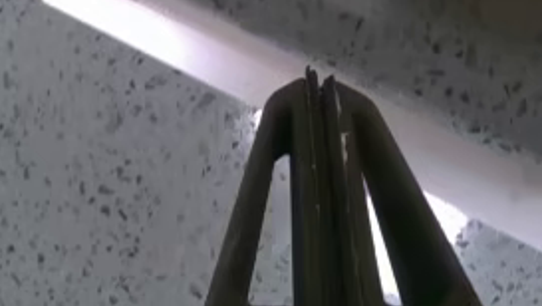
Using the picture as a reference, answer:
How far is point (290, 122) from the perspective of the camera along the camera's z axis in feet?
0.367

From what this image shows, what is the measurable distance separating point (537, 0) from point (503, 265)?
2.82 inches

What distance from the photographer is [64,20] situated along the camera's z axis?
0.194m

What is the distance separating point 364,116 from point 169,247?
11.4 cm

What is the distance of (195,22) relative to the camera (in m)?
0.149

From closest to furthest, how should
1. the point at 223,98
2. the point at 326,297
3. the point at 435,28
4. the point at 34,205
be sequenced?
the point at 326,297
the point at 435,28
the point at 223,98
the point at 34,205

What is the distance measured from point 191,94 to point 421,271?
0.117 meters

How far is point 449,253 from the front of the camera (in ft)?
0.282

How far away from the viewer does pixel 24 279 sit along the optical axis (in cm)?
22.7

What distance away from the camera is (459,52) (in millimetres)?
166

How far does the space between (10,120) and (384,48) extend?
0.123 meters

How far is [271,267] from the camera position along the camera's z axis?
200 mm

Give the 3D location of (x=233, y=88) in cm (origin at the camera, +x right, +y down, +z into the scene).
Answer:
(-0.9, -1.5, 14.7)

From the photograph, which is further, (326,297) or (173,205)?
(173,205)

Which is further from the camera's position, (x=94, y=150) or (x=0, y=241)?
(x=0, y=241)

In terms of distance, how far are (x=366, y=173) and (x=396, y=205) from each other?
0.033 ft

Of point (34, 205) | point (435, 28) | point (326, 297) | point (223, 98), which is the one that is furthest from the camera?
point (34, 205)

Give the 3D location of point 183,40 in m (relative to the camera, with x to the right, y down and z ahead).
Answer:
(-0.020, -0.026, 0.147)

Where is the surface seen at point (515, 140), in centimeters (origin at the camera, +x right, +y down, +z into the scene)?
(6.4, -0.3, 16.9)

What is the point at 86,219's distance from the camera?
0.213 metres

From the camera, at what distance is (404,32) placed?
16.8 centimetres

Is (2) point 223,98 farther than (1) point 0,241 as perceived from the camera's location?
No
